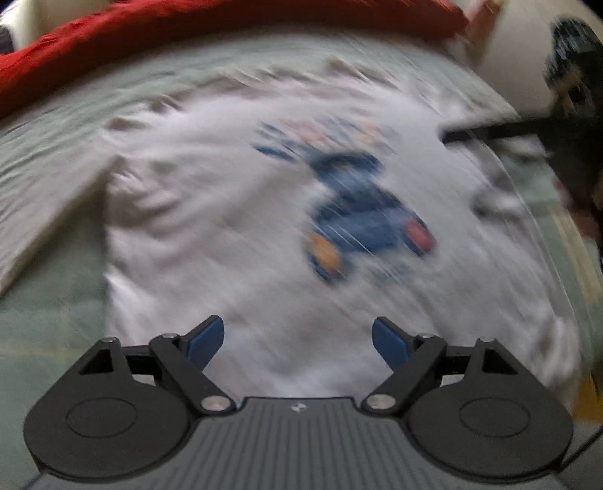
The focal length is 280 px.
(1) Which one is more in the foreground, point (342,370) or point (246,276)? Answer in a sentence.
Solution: Point (342,370) sits closer.
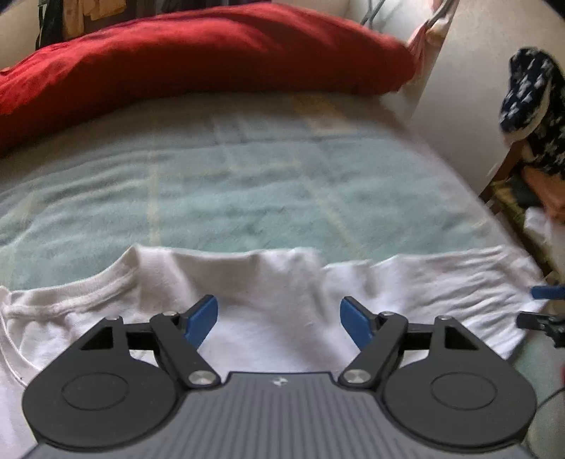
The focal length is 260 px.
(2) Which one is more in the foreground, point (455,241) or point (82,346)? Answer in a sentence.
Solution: Point (82,346) sits closer.
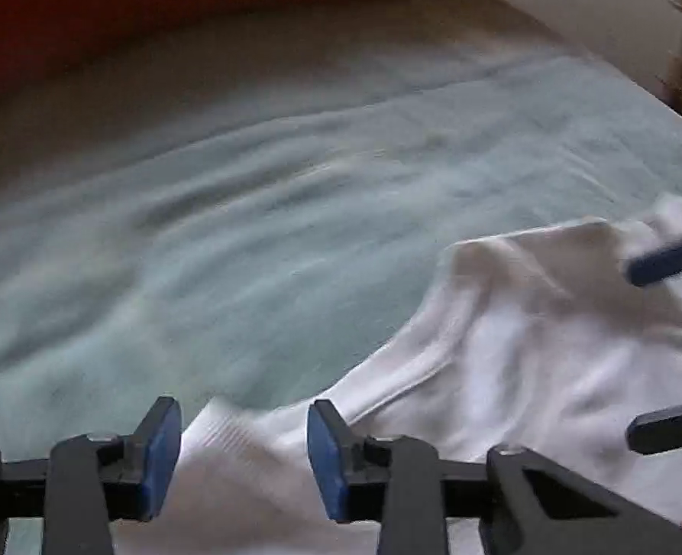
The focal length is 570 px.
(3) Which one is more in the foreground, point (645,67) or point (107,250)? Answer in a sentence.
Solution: Point (107,250) sits closer.
